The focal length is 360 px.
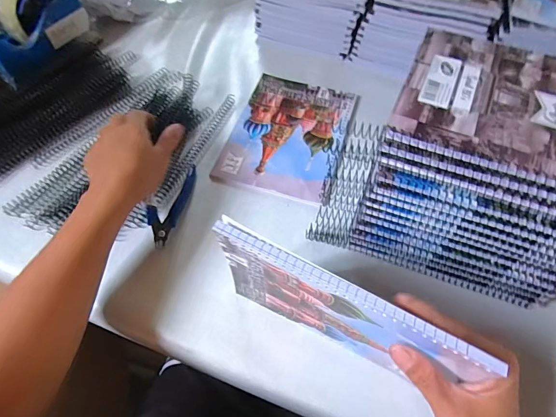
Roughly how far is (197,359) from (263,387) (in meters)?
0.069

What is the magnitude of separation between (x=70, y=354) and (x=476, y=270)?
1.239 feet

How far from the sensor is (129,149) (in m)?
0.363

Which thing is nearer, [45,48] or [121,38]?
[45,48]

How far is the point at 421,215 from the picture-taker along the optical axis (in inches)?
12.87

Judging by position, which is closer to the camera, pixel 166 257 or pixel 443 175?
pixel 443 175

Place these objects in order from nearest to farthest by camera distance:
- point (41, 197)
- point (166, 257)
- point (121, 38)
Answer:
point (166, 257)
point (41, 197)
point (121, 38)

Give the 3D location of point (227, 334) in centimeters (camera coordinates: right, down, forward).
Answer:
(-5.0, 12.5, 35.7)

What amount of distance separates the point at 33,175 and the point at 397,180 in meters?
0.437

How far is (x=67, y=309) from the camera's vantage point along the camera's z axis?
30.4 centimetres

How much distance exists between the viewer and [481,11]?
1.467ft

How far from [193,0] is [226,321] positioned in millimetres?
548

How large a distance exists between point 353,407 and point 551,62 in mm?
355

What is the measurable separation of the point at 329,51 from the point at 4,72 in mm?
470

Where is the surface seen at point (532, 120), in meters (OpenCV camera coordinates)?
(0.198, -0.069, 0.278)

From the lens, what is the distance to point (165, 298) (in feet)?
1.238

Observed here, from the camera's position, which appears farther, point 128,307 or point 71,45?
point 71,45

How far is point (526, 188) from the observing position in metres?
0.264

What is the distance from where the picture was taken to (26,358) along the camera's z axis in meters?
0.272

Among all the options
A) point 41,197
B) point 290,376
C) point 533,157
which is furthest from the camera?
point 41,197

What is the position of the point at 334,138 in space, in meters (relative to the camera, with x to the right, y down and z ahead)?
(0.075, -0.093, 0.477)

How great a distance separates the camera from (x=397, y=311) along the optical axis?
22.0cm

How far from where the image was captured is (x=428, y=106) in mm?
290
